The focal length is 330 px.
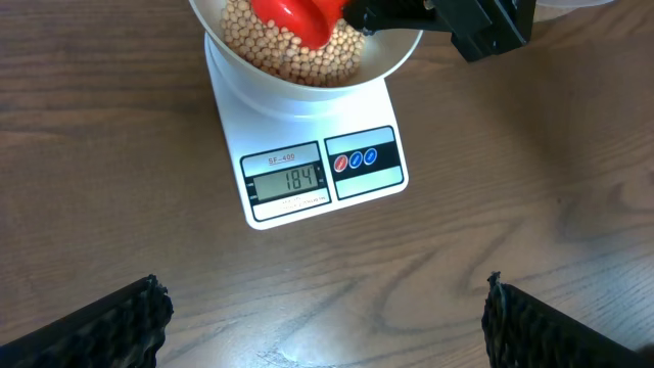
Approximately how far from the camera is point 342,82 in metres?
0.28

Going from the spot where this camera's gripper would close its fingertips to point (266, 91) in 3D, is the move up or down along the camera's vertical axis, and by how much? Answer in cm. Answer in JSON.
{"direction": "up", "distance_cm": 9.8}

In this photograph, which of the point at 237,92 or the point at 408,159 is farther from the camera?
the point at 408,159

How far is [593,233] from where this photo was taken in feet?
1.24

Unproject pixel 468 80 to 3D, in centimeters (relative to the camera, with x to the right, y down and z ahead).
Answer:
(15.2, -11.5, 36.2)

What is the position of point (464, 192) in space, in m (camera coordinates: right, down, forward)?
(0.139, 0.008, 0.342)

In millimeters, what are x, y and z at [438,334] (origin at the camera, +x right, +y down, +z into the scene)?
(104, 143, 314)

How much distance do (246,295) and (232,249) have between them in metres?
0.04

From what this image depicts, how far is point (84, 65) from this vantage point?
26.5 cm

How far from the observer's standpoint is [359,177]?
0.974 ft

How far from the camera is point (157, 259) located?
0.26 meters

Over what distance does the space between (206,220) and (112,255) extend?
7.3 centimetres

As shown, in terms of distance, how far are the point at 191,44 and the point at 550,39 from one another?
1.354 feet

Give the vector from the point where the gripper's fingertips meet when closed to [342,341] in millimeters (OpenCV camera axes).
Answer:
(13, 104, 195)

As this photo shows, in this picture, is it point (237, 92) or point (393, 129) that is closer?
point (237, 92)

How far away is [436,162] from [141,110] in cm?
27.5

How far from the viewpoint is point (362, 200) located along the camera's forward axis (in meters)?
0.30

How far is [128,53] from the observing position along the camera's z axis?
0.28m

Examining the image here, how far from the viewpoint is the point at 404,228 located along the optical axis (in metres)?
0.32

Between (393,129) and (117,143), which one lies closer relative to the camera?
(117,143)

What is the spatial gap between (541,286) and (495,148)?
155mm

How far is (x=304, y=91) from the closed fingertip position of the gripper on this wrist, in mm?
147

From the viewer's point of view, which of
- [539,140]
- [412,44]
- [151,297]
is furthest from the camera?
[539,140]

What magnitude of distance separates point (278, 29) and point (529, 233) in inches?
12.79

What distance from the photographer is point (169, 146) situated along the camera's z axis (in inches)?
10.77

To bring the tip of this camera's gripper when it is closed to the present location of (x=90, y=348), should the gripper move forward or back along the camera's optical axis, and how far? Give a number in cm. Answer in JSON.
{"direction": "back", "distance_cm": 2.8}

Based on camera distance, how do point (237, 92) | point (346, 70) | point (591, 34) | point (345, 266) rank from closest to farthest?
point (237, 92), point (346, 70), point (345, 266), point (591, 34)
